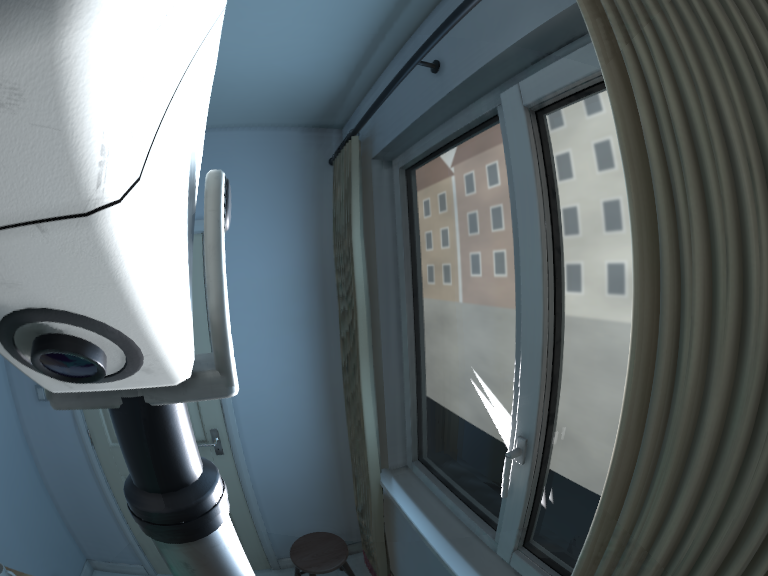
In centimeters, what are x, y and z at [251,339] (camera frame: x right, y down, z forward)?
(-59.8, 23.2, 136.6)

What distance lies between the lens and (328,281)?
1.496m

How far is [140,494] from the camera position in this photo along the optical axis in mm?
101

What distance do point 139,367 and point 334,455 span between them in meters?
1.699

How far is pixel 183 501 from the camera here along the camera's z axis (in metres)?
0.107

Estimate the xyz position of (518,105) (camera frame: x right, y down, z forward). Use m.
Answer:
(0.277, -0.376, 0.554)

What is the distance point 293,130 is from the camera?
1.395 metres

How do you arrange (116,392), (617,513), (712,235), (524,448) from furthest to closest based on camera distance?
1. (524,448)
2. (617,513)
3. (712,235)
4. (116,392)

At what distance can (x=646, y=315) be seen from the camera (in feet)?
0.853

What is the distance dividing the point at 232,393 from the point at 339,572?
211.7cm

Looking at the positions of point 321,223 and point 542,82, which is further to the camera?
point 321,223

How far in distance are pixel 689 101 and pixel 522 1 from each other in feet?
1.428

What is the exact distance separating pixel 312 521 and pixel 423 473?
2.964ft

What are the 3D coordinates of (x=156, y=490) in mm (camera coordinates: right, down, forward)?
(-107, 95, 104)

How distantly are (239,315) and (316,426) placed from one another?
0.663 m

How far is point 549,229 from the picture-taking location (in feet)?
1.872

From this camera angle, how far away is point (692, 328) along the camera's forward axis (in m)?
0.201

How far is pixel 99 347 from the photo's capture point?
0.197 feet

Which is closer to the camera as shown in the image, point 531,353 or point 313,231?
point 531,353

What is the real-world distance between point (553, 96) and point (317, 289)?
4.051 ft

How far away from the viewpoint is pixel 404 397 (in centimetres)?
124.5

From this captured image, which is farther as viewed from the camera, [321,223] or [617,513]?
[321,223]

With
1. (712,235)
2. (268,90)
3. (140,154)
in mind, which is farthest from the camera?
(268,90)
